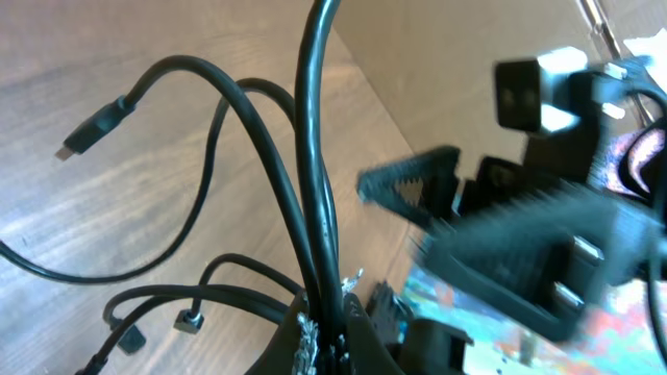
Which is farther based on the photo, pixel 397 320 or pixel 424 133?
pixel 424 133

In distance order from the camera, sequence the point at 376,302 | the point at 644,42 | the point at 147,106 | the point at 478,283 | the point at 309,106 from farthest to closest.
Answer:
the point at 644,42 > the point at 376,302 > the point at 147,106 > the point at 478,283 > the point at 309,106

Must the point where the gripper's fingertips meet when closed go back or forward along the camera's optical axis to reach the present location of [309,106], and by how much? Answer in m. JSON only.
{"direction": "back", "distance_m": 0.019}

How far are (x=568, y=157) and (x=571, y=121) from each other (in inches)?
0.81

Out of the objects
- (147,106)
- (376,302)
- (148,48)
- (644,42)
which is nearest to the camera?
(147,106)

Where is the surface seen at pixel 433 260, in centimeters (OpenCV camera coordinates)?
(4.0, 3.0, 13.8)

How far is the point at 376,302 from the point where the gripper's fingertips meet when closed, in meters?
0.476

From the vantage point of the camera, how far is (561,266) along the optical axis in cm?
14.0

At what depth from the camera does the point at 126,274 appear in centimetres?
32.5

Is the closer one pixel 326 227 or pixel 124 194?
pixel 326 227

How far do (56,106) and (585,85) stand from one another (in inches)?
17.11

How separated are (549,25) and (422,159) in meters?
0.588

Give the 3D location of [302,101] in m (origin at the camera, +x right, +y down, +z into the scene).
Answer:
(-0.007, -0.019, 0.076)

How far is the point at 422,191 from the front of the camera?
243 millimetres

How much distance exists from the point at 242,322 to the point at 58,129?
275mm

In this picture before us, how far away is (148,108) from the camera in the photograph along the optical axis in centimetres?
40.2

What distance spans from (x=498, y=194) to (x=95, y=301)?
34.5cm

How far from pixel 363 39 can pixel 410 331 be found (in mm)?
648

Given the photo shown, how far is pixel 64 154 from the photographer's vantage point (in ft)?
1.057

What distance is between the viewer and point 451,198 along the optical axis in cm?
24.7

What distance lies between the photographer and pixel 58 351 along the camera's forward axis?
0.273m

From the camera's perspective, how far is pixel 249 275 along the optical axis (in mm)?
419

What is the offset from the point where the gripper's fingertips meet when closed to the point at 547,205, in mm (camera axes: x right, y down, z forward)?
(88, -26, 42)

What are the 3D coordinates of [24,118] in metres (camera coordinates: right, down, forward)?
(-0.288, -0.065, 0.311)

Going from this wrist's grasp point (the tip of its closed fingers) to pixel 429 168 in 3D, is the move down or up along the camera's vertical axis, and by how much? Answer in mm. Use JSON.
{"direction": "up", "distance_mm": 48}

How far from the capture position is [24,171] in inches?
11.70
